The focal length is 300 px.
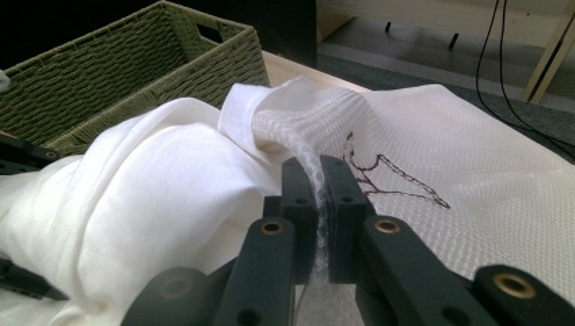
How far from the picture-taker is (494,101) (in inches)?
52.05

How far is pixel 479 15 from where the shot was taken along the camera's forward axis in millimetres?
1167

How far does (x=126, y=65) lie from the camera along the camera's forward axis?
51.6cm

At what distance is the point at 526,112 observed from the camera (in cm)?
125.1

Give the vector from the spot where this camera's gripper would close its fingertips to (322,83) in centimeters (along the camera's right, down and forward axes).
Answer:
(4.9, -13.8, 37.9)

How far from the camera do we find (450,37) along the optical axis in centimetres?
175.2

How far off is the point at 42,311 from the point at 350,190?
213 millimetres

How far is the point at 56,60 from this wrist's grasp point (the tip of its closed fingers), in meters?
0.514

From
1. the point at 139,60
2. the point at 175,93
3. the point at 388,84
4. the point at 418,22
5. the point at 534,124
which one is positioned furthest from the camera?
the point at 388,84

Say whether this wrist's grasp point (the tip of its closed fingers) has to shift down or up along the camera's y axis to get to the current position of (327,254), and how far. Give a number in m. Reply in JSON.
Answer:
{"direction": "down", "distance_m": 0.020}

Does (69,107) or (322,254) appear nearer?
(322,254)

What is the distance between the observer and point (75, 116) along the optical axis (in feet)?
1.607

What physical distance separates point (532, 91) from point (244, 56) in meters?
1.399

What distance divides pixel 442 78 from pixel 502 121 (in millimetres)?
402

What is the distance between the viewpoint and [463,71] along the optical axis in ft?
5.004

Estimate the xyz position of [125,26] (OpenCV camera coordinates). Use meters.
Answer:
(-0.270, -0.227, 0.488)

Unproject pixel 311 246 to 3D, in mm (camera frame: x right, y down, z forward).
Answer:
(7, 23, 82)

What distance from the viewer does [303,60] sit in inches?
58.19

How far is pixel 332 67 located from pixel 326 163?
1.801 metres

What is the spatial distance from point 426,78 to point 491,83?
0.293m

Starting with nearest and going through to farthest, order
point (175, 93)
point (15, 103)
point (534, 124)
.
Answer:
1. point (175, 93)
2. point (15, 103)
3. point (534, 124)

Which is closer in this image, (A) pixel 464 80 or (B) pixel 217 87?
(B) pixel 217 87

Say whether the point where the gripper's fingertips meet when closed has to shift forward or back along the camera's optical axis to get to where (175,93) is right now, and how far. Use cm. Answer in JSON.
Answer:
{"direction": "forward", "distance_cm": 21.8}

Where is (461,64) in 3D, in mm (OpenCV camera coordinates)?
(931, -522, 1560)

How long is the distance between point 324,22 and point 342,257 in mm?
2136

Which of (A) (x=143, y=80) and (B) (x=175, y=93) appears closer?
(B) (x=175, y=93)

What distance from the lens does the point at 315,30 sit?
1413mm
